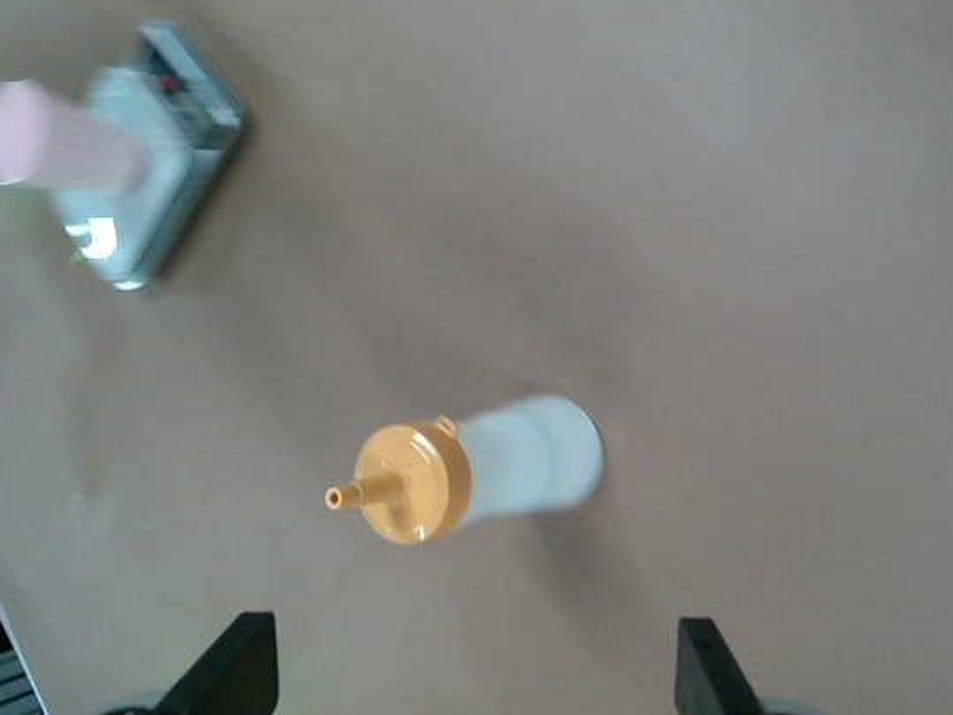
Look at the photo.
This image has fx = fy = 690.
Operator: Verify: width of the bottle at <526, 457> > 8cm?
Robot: Nope.
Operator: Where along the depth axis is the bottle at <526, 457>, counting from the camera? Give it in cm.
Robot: 35.0cm.
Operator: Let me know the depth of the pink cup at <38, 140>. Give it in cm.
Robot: 51.1cm.
